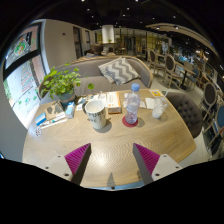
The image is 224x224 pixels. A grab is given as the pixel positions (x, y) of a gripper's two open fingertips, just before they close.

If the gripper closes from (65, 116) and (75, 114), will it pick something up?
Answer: Yes

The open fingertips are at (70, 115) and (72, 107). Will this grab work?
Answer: No

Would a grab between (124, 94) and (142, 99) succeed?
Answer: No

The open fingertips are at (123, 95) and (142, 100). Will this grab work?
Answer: No

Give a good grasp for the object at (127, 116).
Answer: [[126, 89], [144, 93]]

